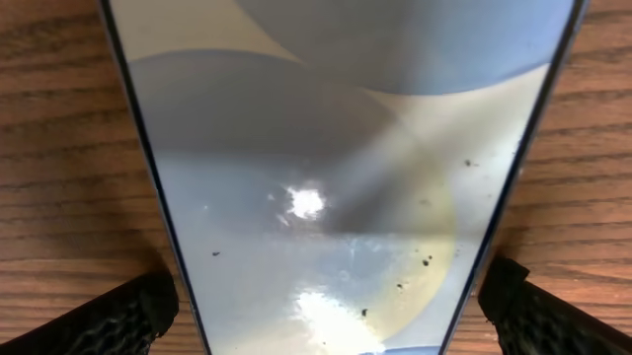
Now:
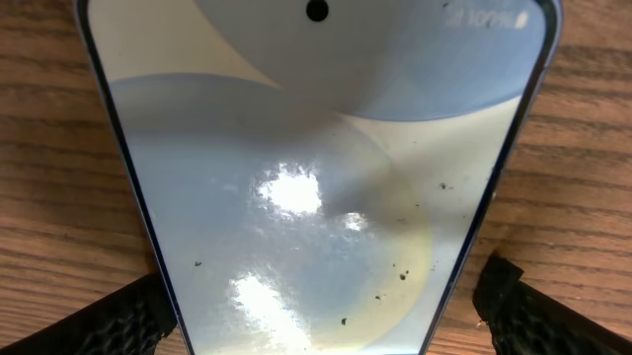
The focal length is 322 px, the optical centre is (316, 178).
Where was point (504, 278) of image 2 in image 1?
on the gripper
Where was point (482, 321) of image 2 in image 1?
on the gripper
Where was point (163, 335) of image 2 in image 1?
on the gripper
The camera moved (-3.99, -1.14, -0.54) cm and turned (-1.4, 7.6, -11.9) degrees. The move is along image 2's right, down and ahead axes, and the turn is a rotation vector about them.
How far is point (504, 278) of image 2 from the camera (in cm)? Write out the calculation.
In image 1: it moves with the camera, so can't triangulate
Estimated depth ~ 8.5 cm
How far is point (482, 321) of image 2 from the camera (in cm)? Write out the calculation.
In image 1: it moves with the camera, so can't triangulate
Estimated depth ~ 8.7 cm
